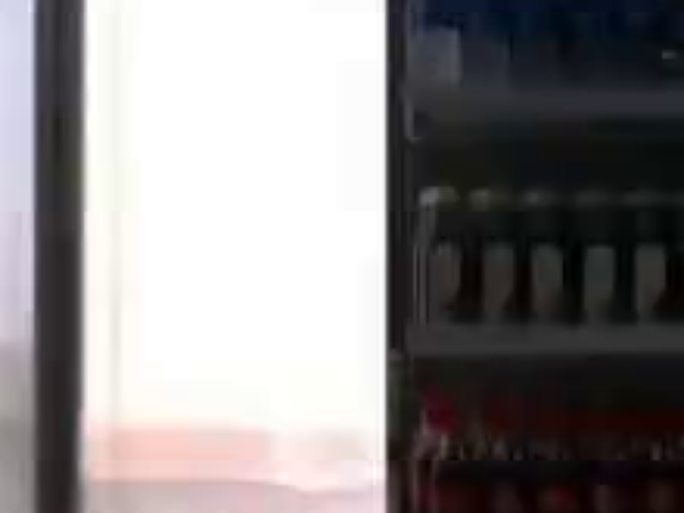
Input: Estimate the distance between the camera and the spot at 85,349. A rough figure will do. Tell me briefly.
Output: 7 feet, roughly.
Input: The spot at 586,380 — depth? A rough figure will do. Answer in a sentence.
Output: I'd say 5 feet.
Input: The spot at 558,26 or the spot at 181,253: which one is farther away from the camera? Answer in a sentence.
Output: The spot at 181,253, it's more distant.
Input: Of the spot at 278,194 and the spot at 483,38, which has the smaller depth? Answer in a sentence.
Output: The spot at 483,38 is nearer the lens.
